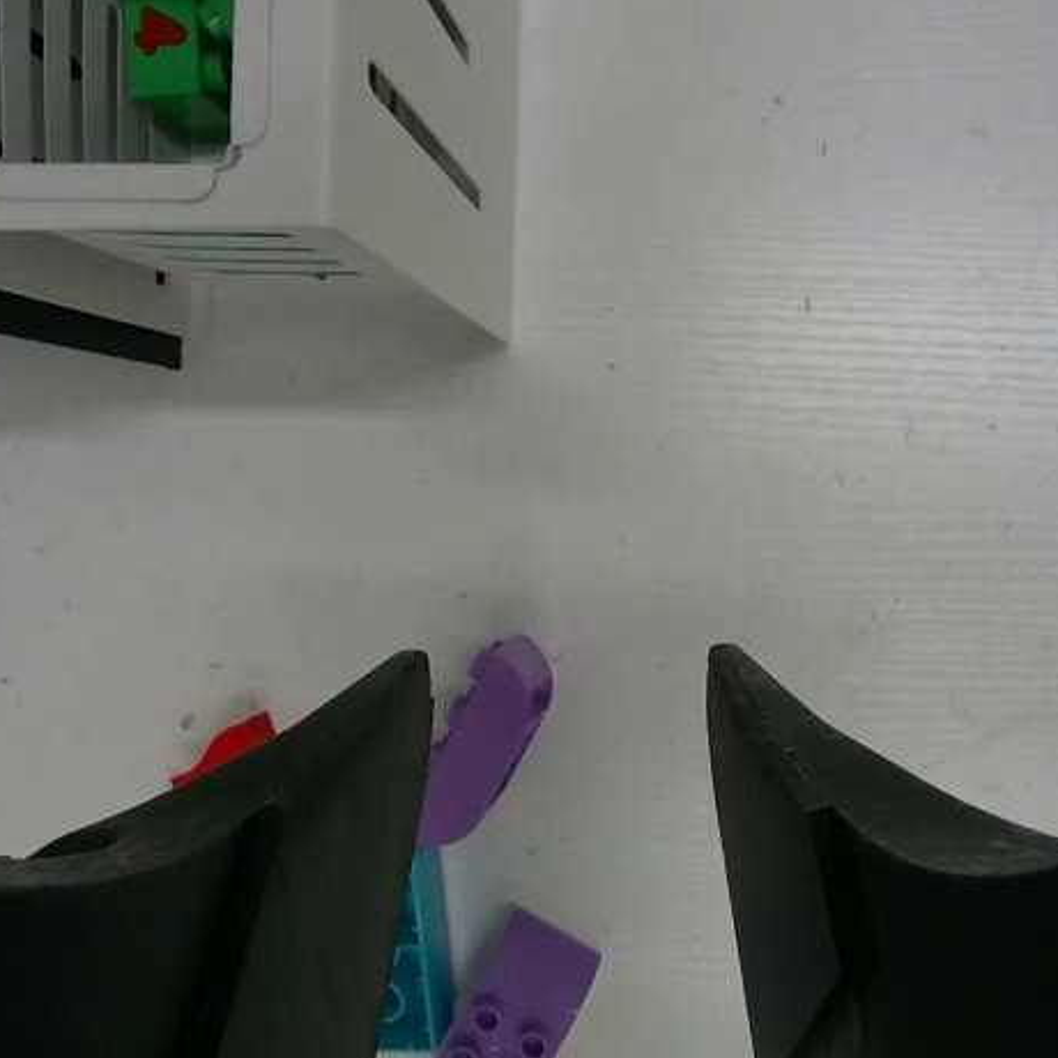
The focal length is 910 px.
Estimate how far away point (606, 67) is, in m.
0.270
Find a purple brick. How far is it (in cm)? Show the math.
Location: (511, 1026)
Opposite edges: (472, 991), (563, 1040)
Size in the image = √((563 − 472)² + (1040 − 991)²) = 103 px
True size ≈ 3.1 cm
Depth = focal length × true size ÷ size in the image = 910 × 3.1 ÷ 103 = 27.4 cm
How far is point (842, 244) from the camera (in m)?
0.264
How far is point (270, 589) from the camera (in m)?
0.298
